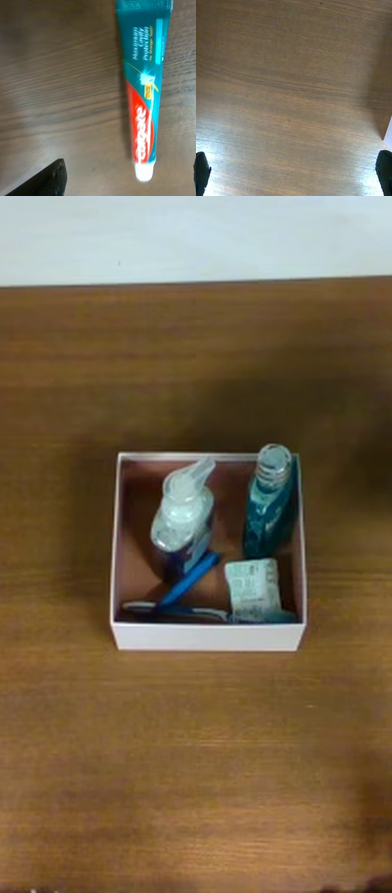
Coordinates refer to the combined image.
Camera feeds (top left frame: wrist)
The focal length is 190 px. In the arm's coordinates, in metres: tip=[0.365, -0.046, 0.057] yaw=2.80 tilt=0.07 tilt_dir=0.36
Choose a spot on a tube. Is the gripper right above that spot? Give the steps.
Tube: pixel (143, 90)
Going straight down, the gripper lands at: (129, 118)
Offset right in the image ≈ 0.010 m
Offset up in the image ≈ 0.023 m
Image right, in the arm's axes = (cos(yaw), sin(yaw)) = (cos(2.80), sin(2.80)) = (-0.942, 0.335)
Image up, in the arm's axes = (-sin(yaw), cos(yaw)) = (-0.335, -0.942)
Move = offset right × image right + offset up × image up = 0.010 × (-0.942, 0.335) + 0.023 × (-0.335, -0.942) = (-0.017, -0.018) m
Target = tip + move = (0.365, -0.046) + (-0.017, -0.018) = (0.348, -0.064) m
Distance to move = √((-0.017)² + (-0.018)²) = 0.025 m
Lined up (within 0.02 m)? 0.025 ≥ 0.02, so no
